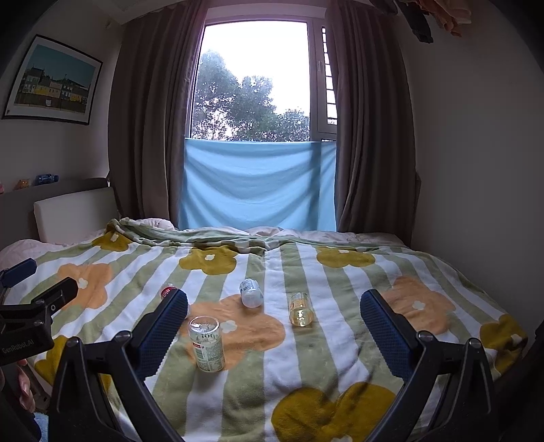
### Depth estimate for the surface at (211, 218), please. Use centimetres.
140.7 centimetres.

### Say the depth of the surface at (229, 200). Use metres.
1.379 metres.

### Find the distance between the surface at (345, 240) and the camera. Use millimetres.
1088 millimetres.

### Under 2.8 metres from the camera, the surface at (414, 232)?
Yes.

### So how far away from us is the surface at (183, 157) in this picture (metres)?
1.203 metres.

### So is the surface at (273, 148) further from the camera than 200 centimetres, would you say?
No.

